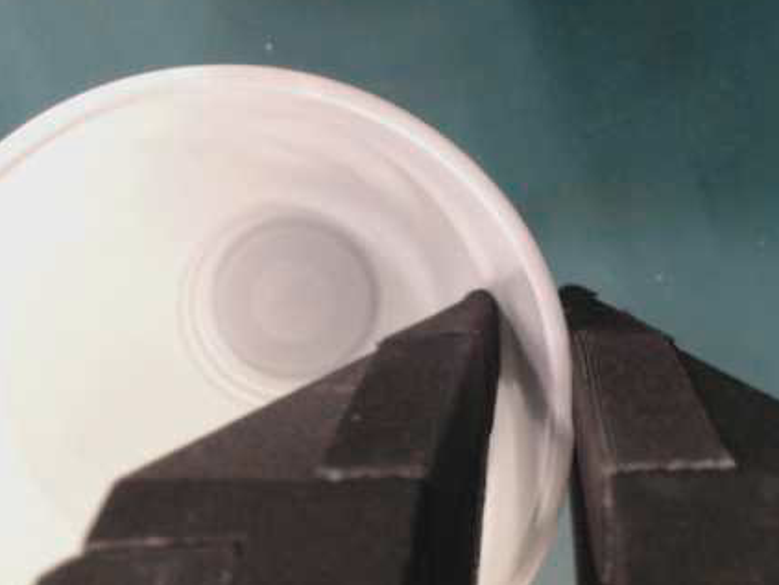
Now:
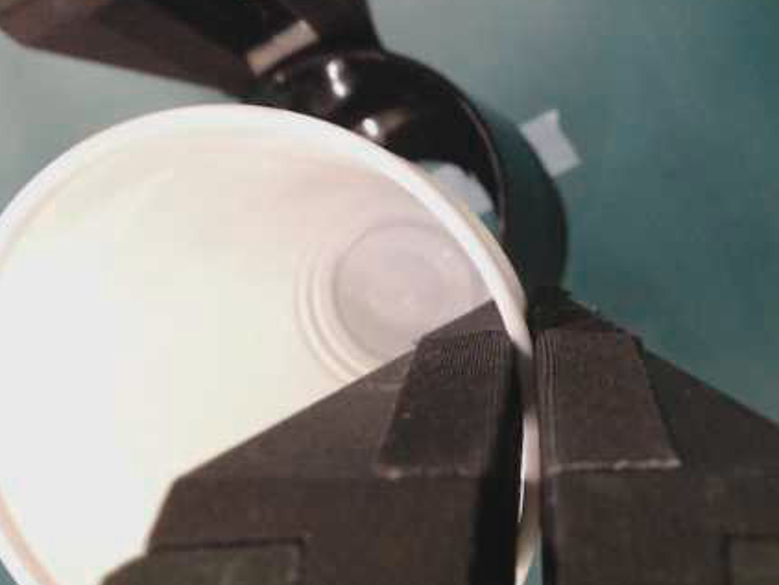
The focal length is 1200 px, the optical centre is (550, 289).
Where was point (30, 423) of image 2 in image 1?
out of view
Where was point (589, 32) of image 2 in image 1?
out of view
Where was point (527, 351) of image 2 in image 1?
moved
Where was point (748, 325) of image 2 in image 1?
[555, 96]
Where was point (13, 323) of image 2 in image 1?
out of view
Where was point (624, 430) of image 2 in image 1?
on the gripper
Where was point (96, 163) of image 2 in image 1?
moved
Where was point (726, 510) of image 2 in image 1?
on the gripper
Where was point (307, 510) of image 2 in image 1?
on the gripper
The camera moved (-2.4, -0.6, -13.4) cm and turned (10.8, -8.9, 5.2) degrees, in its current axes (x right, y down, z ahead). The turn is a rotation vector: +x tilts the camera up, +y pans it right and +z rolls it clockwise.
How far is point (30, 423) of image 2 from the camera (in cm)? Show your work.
Same point in image 1: out of view, so can't triangulate
Depth by eye: about 15.2 cm
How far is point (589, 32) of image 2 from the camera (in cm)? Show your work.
Same point in image 1: out of view, so can't triangulate
Depth by eye: about 34.6 cm
